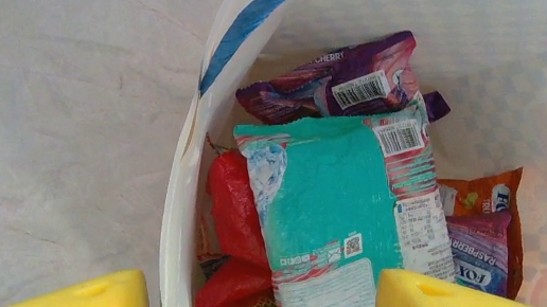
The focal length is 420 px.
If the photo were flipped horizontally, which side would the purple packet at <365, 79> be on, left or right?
Left.
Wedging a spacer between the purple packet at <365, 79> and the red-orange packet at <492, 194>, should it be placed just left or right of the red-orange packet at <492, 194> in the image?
Left.
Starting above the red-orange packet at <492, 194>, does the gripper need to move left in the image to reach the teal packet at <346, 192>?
Yes.
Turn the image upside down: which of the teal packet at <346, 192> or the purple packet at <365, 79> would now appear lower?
The purple packet.
